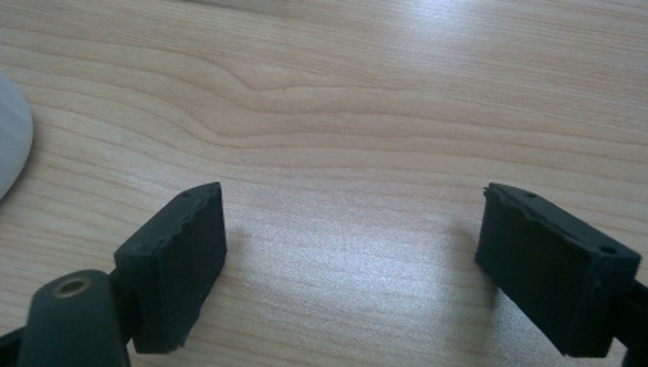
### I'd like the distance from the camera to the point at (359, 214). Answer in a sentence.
The range from the camera to the point at (359, 214) is 114 mm.

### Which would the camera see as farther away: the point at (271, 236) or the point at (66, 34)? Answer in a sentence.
Comparing how far the point at (271, 236) and the point at (66, 34) are from the camera, the farther is the point at (66, 34).

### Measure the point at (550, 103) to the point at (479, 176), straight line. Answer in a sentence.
Going straight from the point at (550, 103) to the point at (479, 176) covers 50 mm.

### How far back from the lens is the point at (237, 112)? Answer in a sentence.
The point at (237, 112) has a depth from the camera of 133 mm.

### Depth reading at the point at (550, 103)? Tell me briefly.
The depth of the point at (550, 103) is 136 mm.

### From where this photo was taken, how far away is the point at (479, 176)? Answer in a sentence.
Measured from the camera, the point at (479, 176) is 121 mm away.

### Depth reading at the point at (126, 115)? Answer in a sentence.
Seen from the camera, the point at (126, 115) lies at a depth of 132 mm.

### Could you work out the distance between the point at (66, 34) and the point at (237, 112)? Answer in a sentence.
The real-world distance between the point at (66, 34) and the point at (237, 112) is approximately 96 mm.

